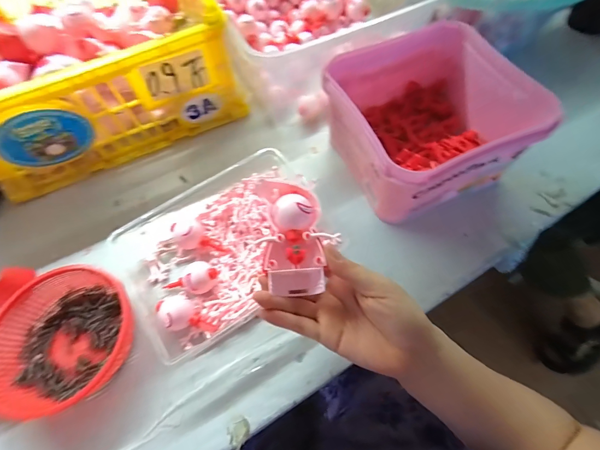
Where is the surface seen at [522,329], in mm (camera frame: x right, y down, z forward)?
(654, 306, 926)

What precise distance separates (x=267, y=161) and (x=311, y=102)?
0.119 metres

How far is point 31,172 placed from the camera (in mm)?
422

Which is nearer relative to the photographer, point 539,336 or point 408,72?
point 408,72

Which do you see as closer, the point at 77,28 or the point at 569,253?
the point at 77,28

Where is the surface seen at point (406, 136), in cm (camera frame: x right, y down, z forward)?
(14.3, -11.9, 42.2)

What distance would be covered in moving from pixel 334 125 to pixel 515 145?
20.0 centimetres

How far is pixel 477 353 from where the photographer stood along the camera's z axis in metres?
1.083

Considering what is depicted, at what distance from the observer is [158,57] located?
0.370 m

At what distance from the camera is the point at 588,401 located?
2.950 ft

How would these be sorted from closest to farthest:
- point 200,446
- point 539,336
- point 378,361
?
point 378,361
point 200,446
point 539,336

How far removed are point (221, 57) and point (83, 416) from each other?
0.436m

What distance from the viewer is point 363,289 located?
0.834ft

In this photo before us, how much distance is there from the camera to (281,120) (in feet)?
1.535

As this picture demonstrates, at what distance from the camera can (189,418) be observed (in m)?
0.301

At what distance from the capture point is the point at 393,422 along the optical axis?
43.8 cm

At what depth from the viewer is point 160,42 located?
36.0 cm

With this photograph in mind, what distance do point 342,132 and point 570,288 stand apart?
78.6cm

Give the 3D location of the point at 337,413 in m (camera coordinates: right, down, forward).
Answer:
(0.060, 0.299, 0.499)

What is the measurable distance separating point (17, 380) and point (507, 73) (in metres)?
0.603

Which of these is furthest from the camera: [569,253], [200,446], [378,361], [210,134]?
[569,253]

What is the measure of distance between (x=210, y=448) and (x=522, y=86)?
47.9cm

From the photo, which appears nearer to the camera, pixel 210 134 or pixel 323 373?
pixel 323 373
